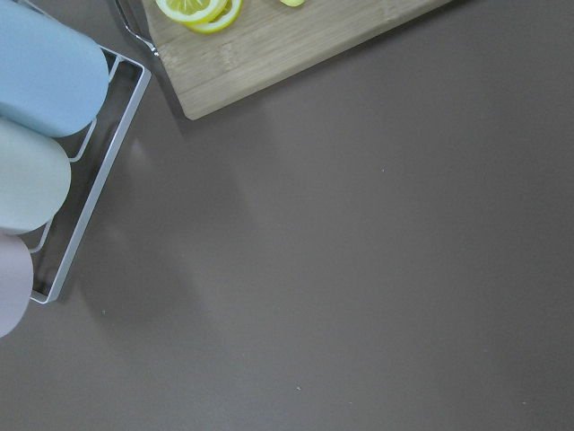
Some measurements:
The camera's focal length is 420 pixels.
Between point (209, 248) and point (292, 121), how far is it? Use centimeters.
13.2 cm
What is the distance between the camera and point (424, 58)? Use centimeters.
34.7 cm
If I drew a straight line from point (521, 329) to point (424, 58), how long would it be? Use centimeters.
23.9 cm
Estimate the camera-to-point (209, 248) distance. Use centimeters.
36.7 cm
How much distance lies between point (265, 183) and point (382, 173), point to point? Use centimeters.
9.9 cm
